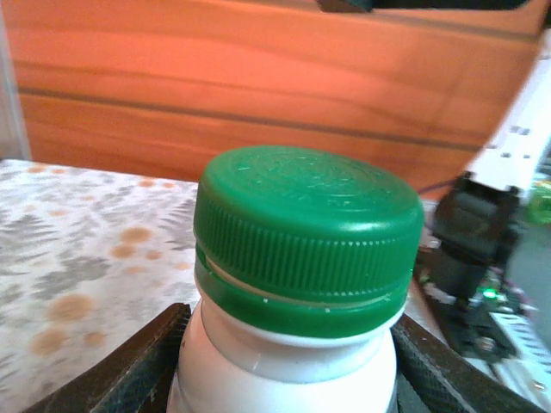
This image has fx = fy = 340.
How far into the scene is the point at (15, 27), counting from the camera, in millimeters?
approximately 592 mm

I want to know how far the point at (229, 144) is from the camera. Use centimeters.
approximately 67 cm

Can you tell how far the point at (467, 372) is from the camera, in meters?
approximately 0.06 m

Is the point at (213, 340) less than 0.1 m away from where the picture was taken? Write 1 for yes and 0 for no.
1

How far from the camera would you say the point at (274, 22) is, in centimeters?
approximately 57 cm

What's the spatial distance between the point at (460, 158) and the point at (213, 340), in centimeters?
approximately 74 cm

